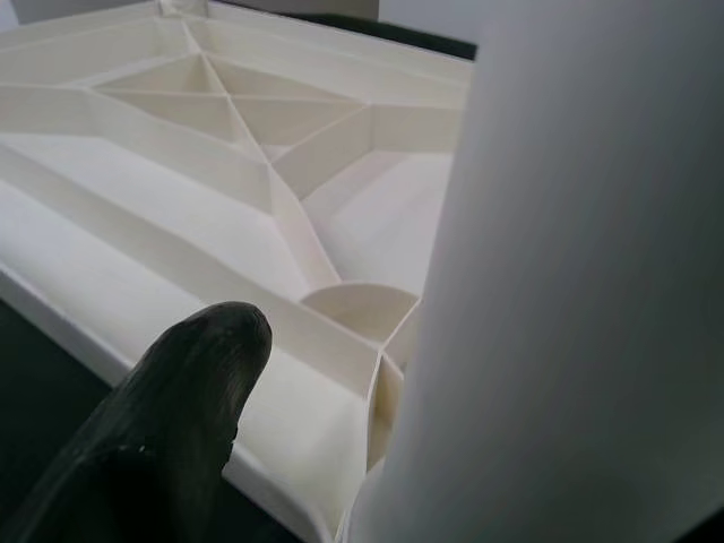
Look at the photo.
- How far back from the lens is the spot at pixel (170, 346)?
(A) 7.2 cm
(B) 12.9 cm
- A
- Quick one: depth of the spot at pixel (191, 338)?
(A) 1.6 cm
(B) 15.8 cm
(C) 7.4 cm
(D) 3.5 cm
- C
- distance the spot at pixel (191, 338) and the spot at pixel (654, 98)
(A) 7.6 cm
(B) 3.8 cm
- A
